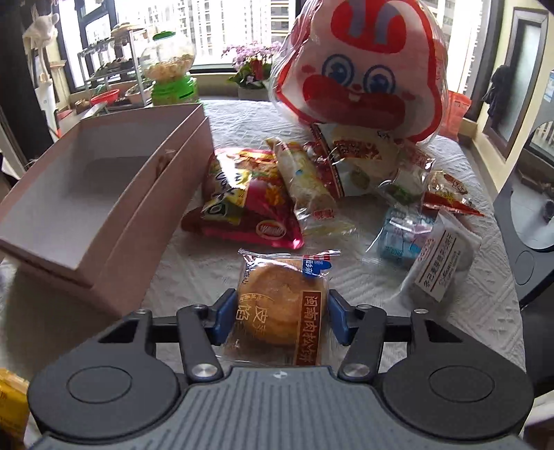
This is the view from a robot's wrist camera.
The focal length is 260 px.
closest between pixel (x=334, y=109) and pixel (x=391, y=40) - pixel (x=391, y=40)
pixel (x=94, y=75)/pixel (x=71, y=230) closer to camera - pixel (x=71, y=230)
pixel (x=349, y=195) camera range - 21.2 centimetres
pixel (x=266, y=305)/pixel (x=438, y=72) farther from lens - pixel (x=438, y=72)
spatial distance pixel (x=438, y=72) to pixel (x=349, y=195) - 18.8 centimetres
